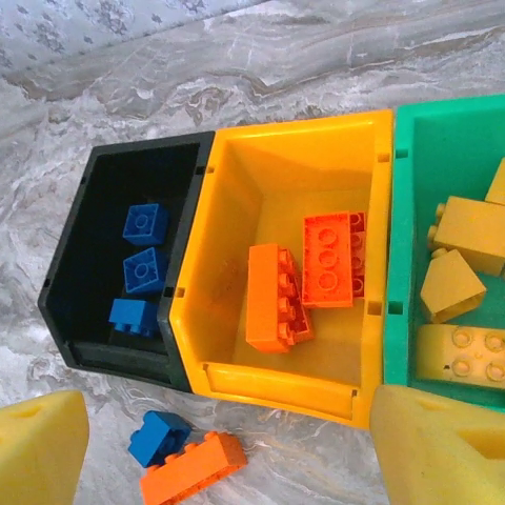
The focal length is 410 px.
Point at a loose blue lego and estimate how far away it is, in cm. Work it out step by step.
Position in the image: (158, 437)
Opposite edges: (141, 466), (175, 414)
Size in pixels = sqrt((175 - 141)^2 + (466 - 414)^2) = 62 px
True size: about 4.0 cm
Depth = focal length * true size / size in pixels = 410 * 4.0 / 62 = 26.5 cm
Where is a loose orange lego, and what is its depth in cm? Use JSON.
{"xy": [193, 470], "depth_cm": 25.6}
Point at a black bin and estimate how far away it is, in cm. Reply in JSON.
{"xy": [72, 305], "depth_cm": 32.4}
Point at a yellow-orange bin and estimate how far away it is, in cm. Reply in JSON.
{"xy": [293, 141], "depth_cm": 27.4}
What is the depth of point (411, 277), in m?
0.207
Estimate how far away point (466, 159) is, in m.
0.253
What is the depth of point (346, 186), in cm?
31.2
